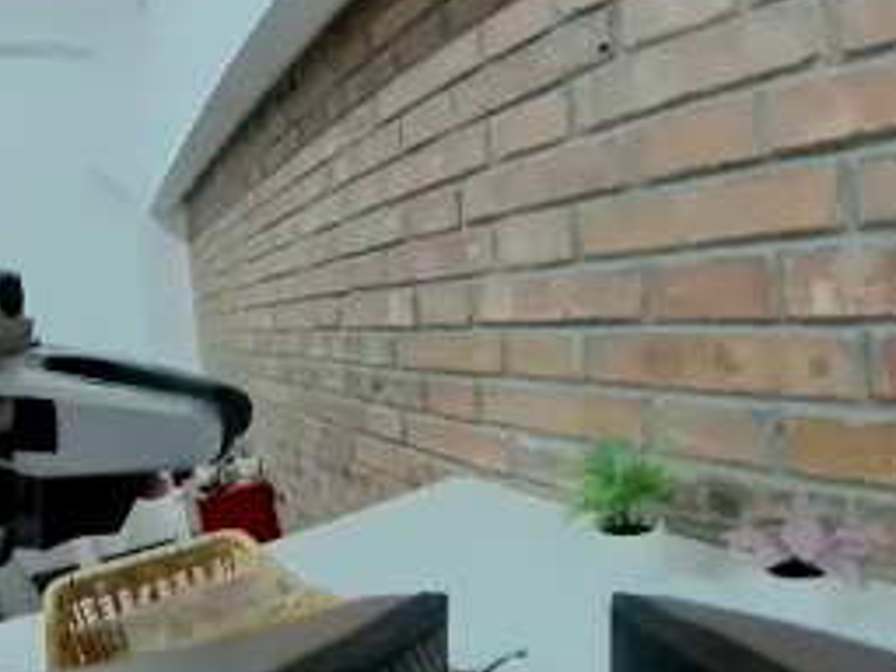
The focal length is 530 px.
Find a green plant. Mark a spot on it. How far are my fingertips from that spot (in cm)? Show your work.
Where the fingertips would meet: at (496, 586), depth: about 10.7 cm
Green plant: at (617, 484), depth: about 38.0 cm
Forward = object depth - fingertip depth = 38.0 - 10.7 = 27.3 cm
Right of the fingertips: about 7.3 cm
Down from the fingertips: about 5.6 cm
Distance = sqrt(forward^2 + right^2 + down^2) = sqrt(27.3^2 + 7.3^2 + 5.6^2) = 28.8 cm
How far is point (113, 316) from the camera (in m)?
1.637
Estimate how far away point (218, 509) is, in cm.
121.4
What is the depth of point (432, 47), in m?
0.609
